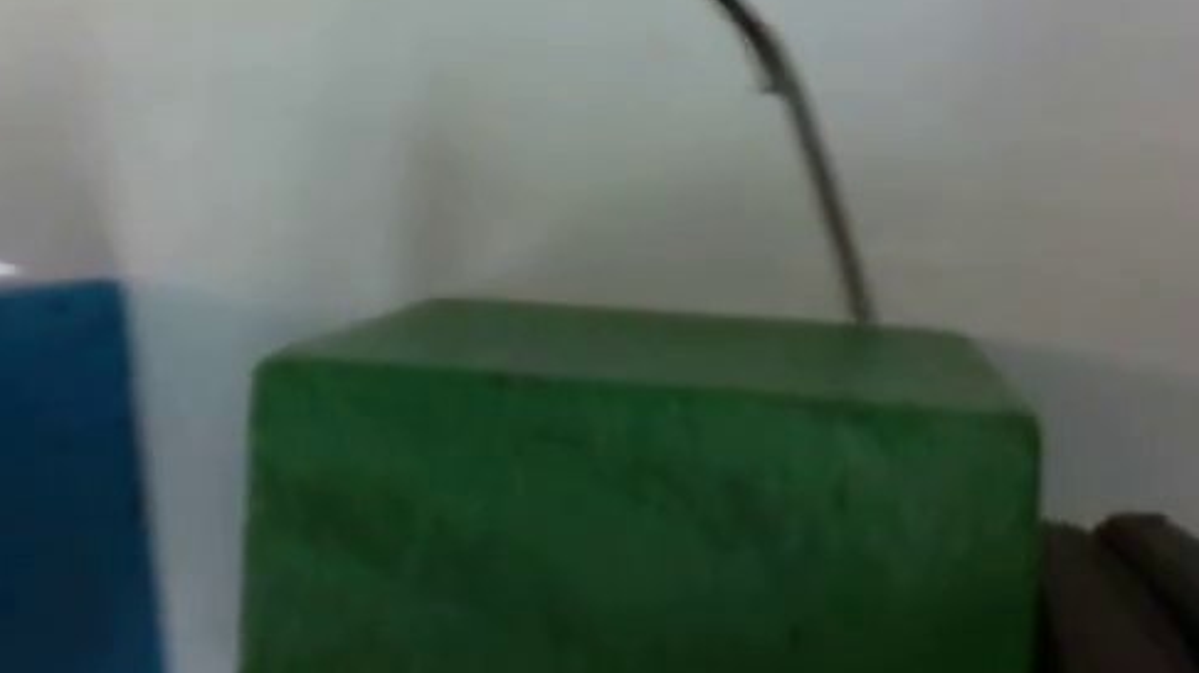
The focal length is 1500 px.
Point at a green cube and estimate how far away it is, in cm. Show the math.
Pixel: (583, 538)
Opposite edges: (247, 536), (1037, 536)
Span in pixels = 1037 − 247 = 790 px
Physical span ≈ 4.9 cm
Depth = focal length × physical span ÷ span in pixels = 1500 × 4.9 ÷ 790 = 9.3 cm
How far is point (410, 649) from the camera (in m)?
0.096
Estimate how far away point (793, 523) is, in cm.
9.3
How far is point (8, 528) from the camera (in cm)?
12.8
